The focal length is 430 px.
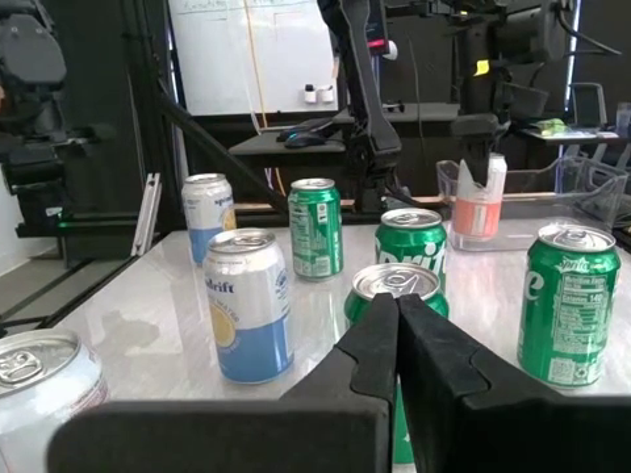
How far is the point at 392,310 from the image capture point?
0.09 metres

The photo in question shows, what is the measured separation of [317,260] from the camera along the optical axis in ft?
1.78

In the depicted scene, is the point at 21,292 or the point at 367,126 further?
the point at 21,292

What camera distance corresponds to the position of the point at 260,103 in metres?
3.24

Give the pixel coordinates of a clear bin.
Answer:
(548, 197)

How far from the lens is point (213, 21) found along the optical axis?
305.7 cm

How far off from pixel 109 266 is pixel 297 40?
2.80 meters

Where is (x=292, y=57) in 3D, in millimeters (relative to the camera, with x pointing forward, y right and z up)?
(3112, -159, 1300)

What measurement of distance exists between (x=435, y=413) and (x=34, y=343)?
8.65 inches

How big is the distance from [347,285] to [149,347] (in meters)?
0.23

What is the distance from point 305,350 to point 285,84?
304.7 centimetres

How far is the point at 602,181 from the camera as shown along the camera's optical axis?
1.987 ft

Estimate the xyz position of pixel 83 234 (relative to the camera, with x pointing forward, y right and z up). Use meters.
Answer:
(0.857, -0.439, 0.004)

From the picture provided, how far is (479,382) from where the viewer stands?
2.34 inches

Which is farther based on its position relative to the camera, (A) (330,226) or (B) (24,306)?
(B) (24,306)

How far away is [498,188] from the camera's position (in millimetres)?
578

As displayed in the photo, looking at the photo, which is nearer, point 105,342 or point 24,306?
point 105,342

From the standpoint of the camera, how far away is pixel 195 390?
1.217 feet
